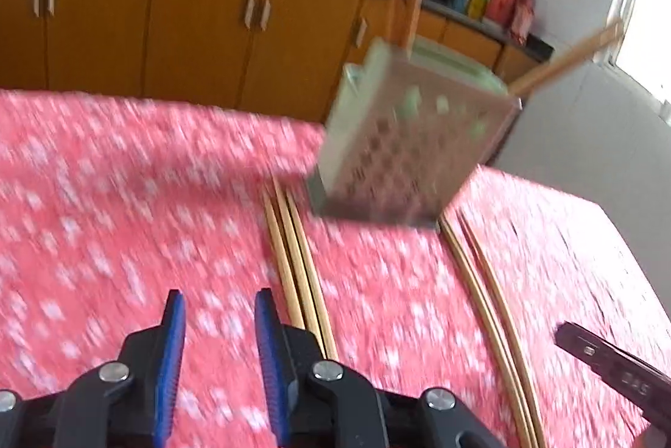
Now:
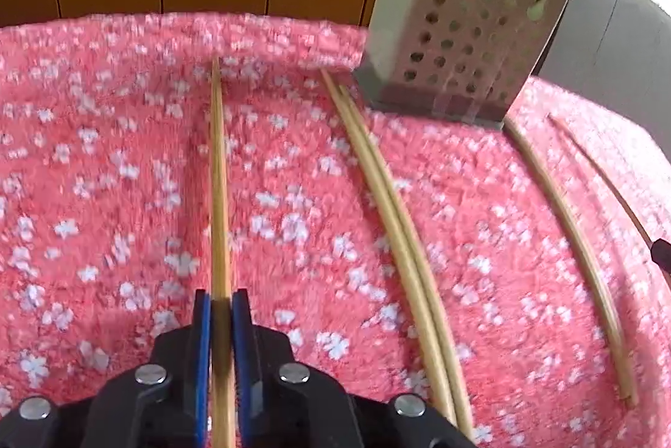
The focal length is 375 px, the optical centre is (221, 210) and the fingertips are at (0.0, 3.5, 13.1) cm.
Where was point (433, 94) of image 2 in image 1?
[371, 204]
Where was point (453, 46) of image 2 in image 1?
[393, 164]
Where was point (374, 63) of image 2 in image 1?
[321, 175]
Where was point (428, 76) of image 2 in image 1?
[368, 189]
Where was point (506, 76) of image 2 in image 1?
[441, 186]
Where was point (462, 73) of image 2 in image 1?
[399, 186]
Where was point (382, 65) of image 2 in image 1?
[328, 180]
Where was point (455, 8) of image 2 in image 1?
[397, 133]
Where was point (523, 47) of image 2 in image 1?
[461, 159]
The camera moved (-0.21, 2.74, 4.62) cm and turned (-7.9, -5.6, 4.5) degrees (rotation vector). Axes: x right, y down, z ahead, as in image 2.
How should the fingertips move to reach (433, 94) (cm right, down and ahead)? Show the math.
In image 1: (371, 204)
Lens distortion: too large to triangulate
Depth ≈ 22.4 cm
Right of the camera ≈ 15.0 cm
Down from the camera ≈ -8.1 cm
Offset = (right, down, depth) - fingertips = (15.0, -8.1, 22.4) - (0.0, 3.5, 13.1) = (15.0, -11.6, 9.3) cm
Between the fingers? no
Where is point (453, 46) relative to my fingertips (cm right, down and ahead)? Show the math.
In image 1: (393, 164)
Lens distortion: too large to triangulate
Depth ≈ 19.2 cm
Right of the camera ≈ 15.1 cm
Down from the camera ≈ -10.6 cm
Offset = (right, down, depth) - fingertips = (15.1, -10.6, 19.2) - (0.0, 3.5, 13.1) = (15.1, -14.1, 6.1) cm
Between the fingers? no
